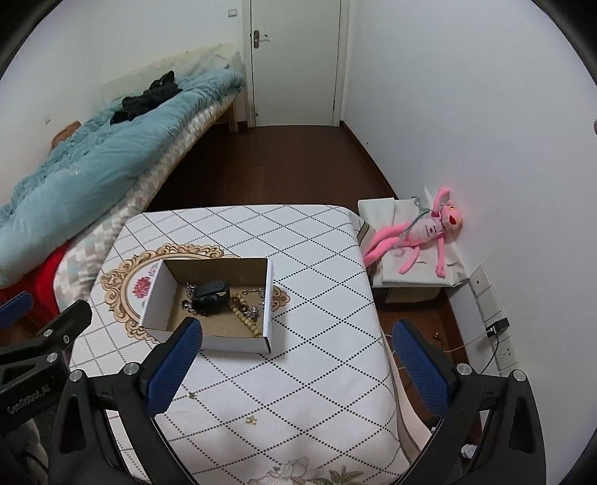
- The spot at 397,119 closer than 140 cm to the lens?
(A) No (B) Yes
- B
- How far does the camera sit from the spot at 363,187?
(A) 138.3 cm (B) 33.6 cm (C) 16.5 cm (D) 68.1 cm
- A
- Please tell me the depth of the spot at 234,350 as seen from the camera.
(A) 29.4 cm (B) 65.8 cm (C) 44.0 cm (D) 19.7 cm
- A
- Using depth, how far is the spot at 271,111 from the spot at 128,315?
(A) 223.6 cm (B) 142.5 cm (C) 90.9 cm
- A
- What depth would a depth sensor at the camera report for the spot at 271,111?
(A) 196.2 cm (B) 49.9 cm (C) 388.9 cm (D) 99.0 cm
- A
- What depth would a depth sensor at the camera report for the spot at 348,352?
(A) 30.9 cm (B) 20.2 cm (C) 47.1 cm (D) 13.2 cm
- A
- The spot at 128,315 is how far from the camera?
(A) 112.6 cm (B) 209.2 cm (C) 32.6 cm (D) 60.6 cm
- C
